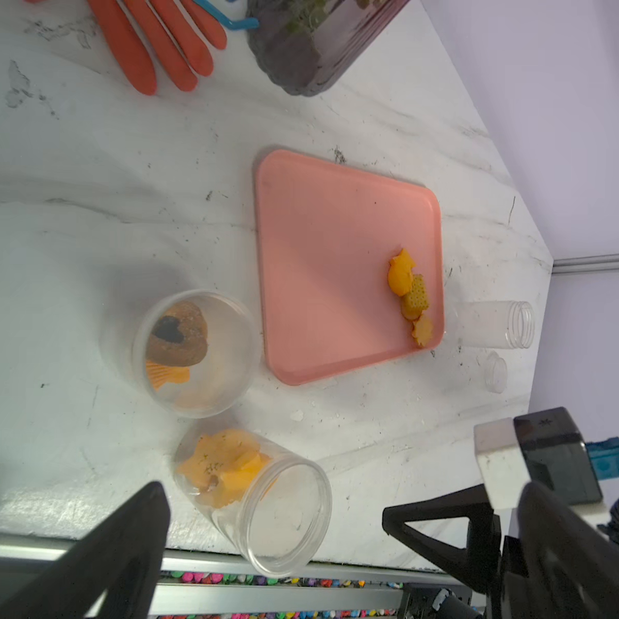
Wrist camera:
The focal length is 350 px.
The pink rectangular tray seen at (323, 257): left or right of the hand? Left for the pink rectangular tray seen at (323, 257).
How far forward until the jaws are level with the pink rectangular tray seen at (323, 257)? Looks like 12.1 inches.
